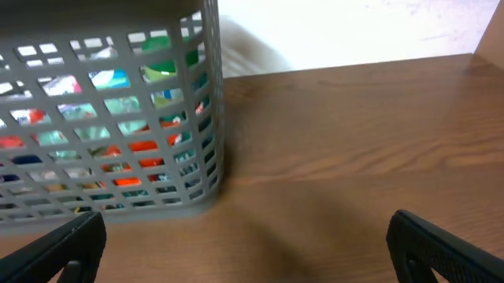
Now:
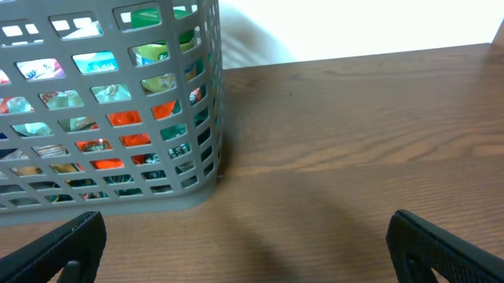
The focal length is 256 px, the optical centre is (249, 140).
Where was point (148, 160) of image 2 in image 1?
[161, 177]
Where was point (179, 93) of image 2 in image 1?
[190, 125]
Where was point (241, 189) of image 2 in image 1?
[241, 198]
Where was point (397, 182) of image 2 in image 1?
[379, 191]
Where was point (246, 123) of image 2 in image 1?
[245, 134]
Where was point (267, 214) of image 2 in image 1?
[265, 220]
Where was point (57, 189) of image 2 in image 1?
[80, 202]
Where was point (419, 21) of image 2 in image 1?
[407, 33]
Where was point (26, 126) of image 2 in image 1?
[59, 152]
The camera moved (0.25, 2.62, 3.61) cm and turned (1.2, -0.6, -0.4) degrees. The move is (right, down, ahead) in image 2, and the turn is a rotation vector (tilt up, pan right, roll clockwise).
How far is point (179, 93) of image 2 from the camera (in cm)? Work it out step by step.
In image 1: (190, 125)
Lens distortion: small
With the camera's turn undone = (190, 125) rotated by (-1.2, 0.6, 0.4) degrees = (193, 130)
Parallax in y = 130 - 93 = 37 px
Pixels from centre = 130 - 140 = -10 px
Depth = (focal length × move down - pixels from centre × move ahead) / parallax = (256 × 2.62 - (-10) × 3.61) / 37 = (670.72 - (-36.1)) / 37 = 706.82 / 37 = 19.1 cm
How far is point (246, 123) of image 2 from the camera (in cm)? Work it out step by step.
In image 1: (245, 134)
Lens distortion: small
With the camera's turn undone = (245, 134) rotated by (-1.2, 0.6, 0.4) degrees = (248, 139)
Parallax in y = 139 - 123 = 16 px
Pixels from centre = 139 - 140 = -1 px
Depth = (focal length × move down - pixels from centre × move ahead) / parallax = (256 × 2.62 - (-1) × 3.61) / 16 = (670.72 - (-3.61)) / 16 = 674.33 / 16 = 42.1 cm
